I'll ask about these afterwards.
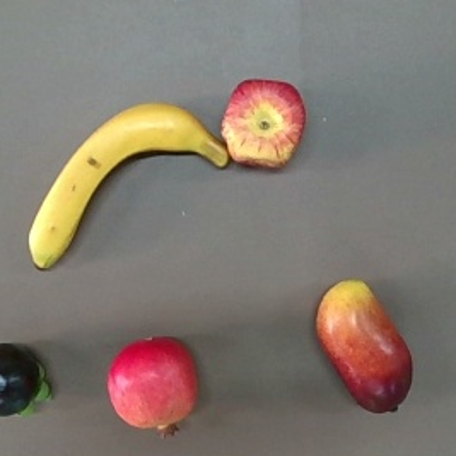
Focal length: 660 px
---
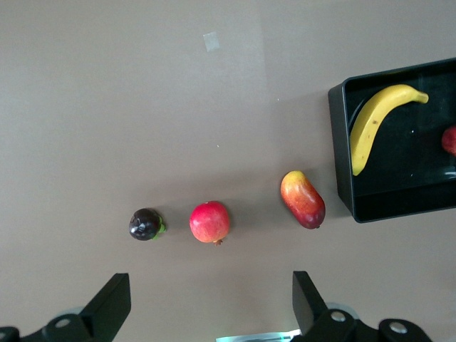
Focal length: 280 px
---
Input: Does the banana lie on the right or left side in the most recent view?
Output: Right
